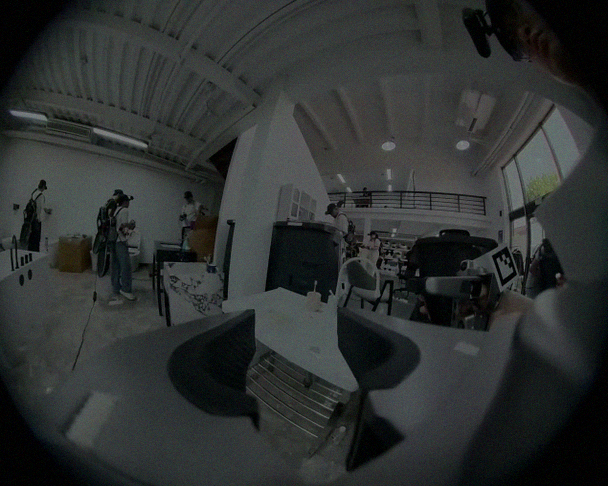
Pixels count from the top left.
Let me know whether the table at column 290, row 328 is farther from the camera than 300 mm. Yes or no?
yes
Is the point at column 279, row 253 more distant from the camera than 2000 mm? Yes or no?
no
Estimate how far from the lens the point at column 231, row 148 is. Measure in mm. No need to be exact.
2280 mm
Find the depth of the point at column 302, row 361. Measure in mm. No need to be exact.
427 mm
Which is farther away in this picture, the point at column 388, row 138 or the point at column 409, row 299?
the point at column 388, row 138
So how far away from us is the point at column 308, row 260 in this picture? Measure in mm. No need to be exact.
1104 mm
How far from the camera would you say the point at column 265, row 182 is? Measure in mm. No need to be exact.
1089 mm
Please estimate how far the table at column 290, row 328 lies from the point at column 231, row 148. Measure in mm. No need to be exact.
3057 mm
